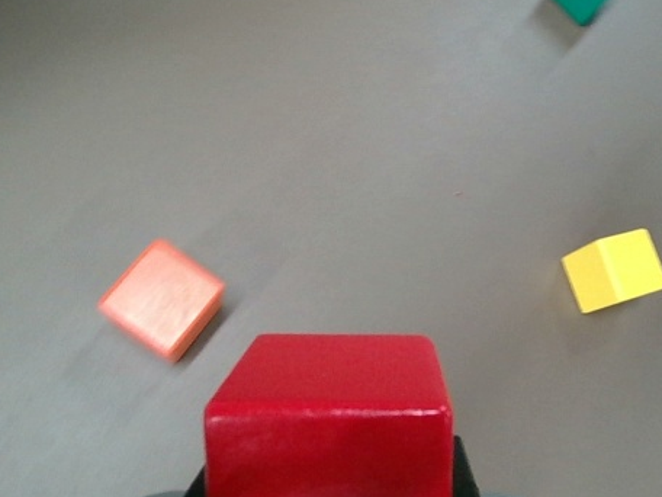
If the yellow block at column 619, row 268 and the orange block at column 166, row 297 were packed in a box in reverse order from how the photo shows them, which side would the yellow block at column 619, row 268 be on, right or left?
Left

Is there more horizontal room between the orange block at column 166, row 297 and the left edge of the photo than between it and the right edge?
No

Suppose a lens blur is added that grows stronger with distance from the camera. Which of the orange block at column 166, row 297 or the red block at column 328, row 427 would be more blurred?
The orange block

Suppose the image is rotated so its right edge becomes the top edge. Would the red block at column 328, row 427 be above or below the yellow block at column 619, row 268?
Below

Pulled directly away from the camera, would the yellow block at column 619, row 268 lead the way ahead of the red block at column 328, row 427?
Yes

